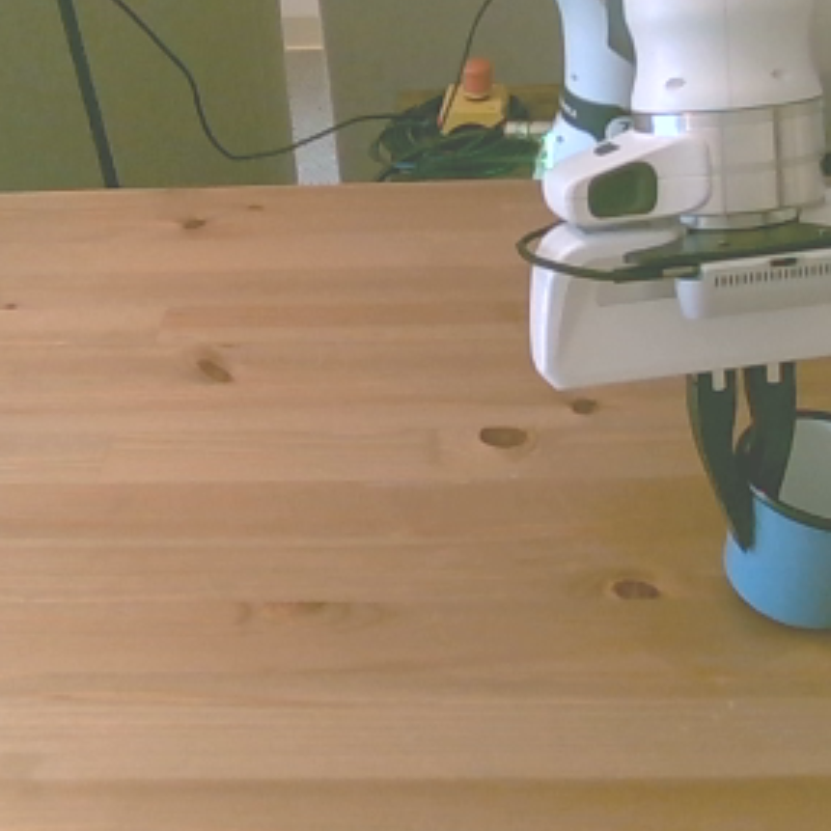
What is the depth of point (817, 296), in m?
0.534
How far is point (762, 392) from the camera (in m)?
0.549
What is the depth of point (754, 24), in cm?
48.0
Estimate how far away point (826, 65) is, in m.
0.576
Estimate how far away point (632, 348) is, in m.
0.531
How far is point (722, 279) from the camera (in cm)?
53.1
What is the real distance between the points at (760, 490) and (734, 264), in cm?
11.7
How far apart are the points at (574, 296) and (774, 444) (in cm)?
12.9
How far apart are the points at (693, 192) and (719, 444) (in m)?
0.133
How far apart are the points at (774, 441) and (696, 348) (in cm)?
6.7
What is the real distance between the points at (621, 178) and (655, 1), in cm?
7.7
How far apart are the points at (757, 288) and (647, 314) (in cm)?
5.3
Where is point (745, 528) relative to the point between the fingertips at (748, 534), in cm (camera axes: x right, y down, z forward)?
-0.5, -0.6, -1.3
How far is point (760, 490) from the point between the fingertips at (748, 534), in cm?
3.0
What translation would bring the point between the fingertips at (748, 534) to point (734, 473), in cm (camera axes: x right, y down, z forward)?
-1.2, -3.4, -2.0
